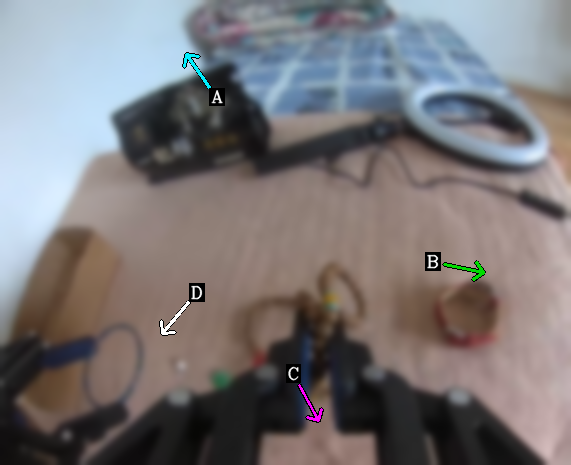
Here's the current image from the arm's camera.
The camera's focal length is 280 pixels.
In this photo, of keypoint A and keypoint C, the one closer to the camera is keypoint C.
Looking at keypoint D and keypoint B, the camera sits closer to keypoint B.
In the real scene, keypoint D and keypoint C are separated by 7.4in, point to point.
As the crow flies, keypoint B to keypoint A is 44.7in.
